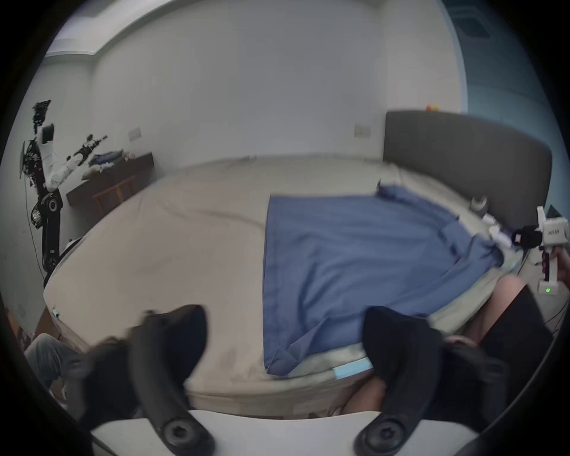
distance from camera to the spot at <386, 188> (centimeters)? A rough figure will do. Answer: The spot at <386, 188> sits about 57 cm away.
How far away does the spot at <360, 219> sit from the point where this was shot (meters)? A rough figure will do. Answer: The depth is 0.43 m.
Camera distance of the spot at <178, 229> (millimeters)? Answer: About 427 mm from the camera.
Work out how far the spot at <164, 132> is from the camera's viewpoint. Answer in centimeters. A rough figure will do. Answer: Depth: 112 cm.
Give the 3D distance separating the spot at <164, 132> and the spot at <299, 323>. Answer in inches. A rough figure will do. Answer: Looks like 69 in.
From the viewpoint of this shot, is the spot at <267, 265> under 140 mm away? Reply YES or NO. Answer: NO.
